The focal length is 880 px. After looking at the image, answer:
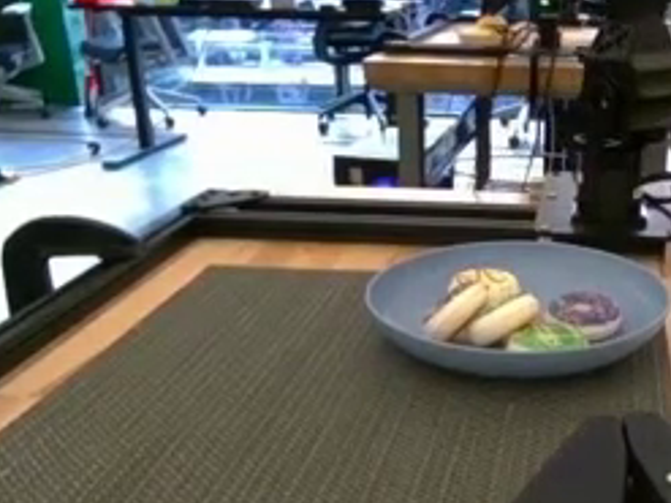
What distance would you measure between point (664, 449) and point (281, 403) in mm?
436

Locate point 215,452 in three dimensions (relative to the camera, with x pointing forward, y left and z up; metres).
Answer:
(0.467, 0.058, -0.102)

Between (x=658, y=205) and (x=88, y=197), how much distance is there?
3.478 m

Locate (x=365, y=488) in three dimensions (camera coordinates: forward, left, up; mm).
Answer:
(421, -14, -112)

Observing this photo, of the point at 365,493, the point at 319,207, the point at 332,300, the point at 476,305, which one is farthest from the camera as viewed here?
the point at 319,207

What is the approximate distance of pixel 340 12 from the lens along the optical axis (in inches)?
162.87

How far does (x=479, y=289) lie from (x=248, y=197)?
0.389m

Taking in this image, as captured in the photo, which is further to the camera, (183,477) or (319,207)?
(319,207)

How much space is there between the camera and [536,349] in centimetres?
50.9

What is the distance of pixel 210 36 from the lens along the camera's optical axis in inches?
189.86

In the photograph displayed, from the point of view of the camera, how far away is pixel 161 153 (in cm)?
470.6

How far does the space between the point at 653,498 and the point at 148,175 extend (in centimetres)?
429.6

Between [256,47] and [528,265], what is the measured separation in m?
4.262

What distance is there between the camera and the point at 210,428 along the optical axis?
0.493 metres

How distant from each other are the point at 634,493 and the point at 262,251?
719mm

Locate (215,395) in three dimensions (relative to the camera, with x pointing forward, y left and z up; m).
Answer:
(0.529, 0.066, -0.083)

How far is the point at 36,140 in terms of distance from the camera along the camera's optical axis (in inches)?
204.17

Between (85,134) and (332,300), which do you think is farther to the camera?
(85,134)

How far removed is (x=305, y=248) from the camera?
2.616 ft

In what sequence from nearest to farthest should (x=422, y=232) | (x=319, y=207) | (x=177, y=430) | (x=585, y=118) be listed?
(x=177, y=430), (x=585, y=118), (x=422, y=232), (x=319, y=207)

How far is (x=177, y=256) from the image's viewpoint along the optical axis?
78.9cm

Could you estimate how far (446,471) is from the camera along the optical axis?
0.427 meters

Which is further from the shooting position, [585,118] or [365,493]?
[585,118]
